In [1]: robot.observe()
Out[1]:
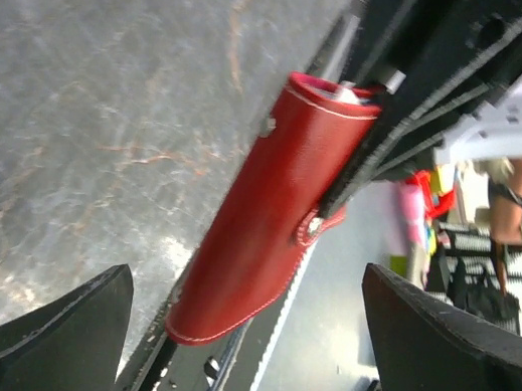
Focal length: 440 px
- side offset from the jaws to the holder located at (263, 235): right 0.6 cm
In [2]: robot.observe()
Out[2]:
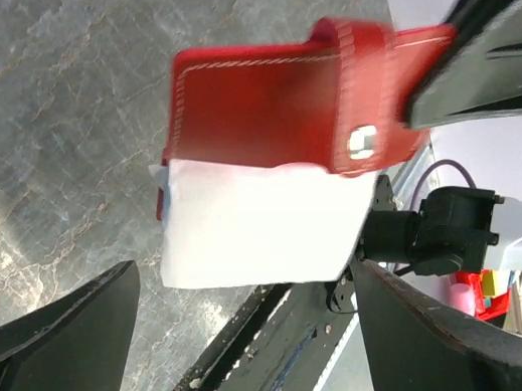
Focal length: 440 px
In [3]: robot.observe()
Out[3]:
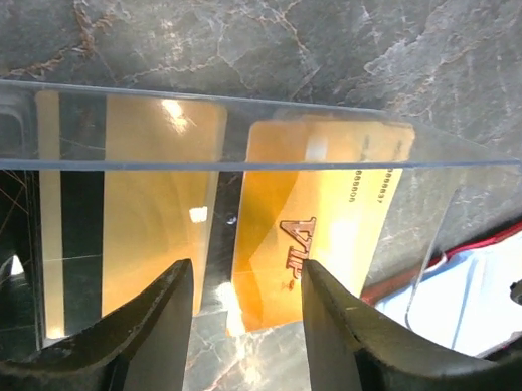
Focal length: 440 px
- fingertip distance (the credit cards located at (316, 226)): 3.6 cm
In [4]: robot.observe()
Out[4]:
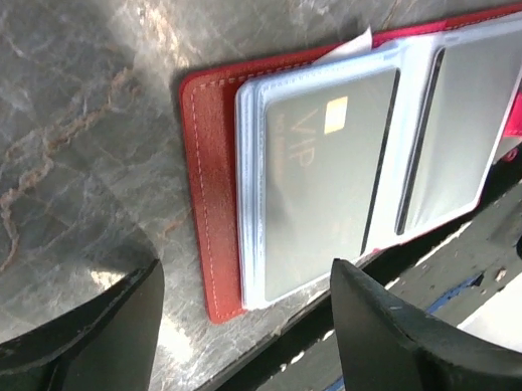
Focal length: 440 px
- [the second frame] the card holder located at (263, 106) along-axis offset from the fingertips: 3.1 cm
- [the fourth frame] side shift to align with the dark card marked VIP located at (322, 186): right 2.7 cm
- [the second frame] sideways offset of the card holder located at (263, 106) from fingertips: right 0.5 cm
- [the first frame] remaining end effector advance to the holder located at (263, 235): 0.6 cm
